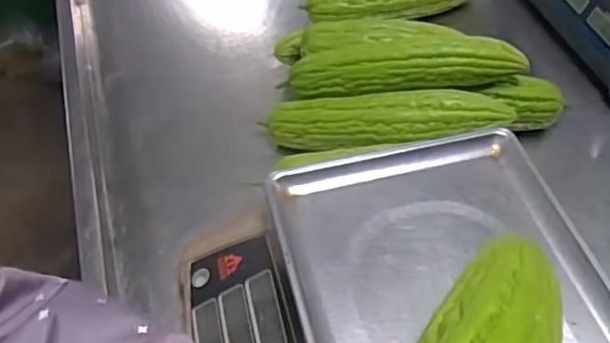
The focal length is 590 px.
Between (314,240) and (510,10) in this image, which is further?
(510,10)

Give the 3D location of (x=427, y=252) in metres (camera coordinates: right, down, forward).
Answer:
(0.103, 0.068, 0.497)

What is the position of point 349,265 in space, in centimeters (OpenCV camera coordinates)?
(3.7, 7.7, 48.7)

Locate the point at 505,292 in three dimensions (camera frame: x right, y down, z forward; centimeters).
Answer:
(9.6, 5.8, 28.3)

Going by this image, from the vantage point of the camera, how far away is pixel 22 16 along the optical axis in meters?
1.873

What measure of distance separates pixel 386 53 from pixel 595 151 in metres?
0.282

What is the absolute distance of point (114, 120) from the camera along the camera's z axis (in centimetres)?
73.5

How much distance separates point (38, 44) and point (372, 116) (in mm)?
1596

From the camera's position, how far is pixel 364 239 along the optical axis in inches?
19.77

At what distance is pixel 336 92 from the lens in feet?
2.214

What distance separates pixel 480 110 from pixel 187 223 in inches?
13.47

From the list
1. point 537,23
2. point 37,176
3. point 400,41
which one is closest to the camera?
point 400,41

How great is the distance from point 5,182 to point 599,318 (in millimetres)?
1713

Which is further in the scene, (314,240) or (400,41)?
(400,41)

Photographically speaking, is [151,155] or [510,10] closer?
[151,155]

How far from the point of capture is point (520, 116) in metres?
0.681

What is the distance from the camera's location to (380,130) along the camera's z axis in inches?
25.47

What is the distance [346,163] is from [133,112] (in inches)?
13.14

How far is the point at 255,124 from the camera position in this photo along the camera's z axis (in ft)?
2.372

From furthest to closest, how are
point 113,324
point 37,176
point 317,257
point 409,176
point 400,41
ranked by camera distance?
point 37,176, point 400,41, point 409,176, point 317,257, point 113,324

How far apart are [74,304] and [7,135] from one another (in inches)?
66.36

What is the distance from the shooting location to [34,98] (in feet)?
5.979

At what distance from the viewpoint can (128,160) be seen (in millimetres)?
700
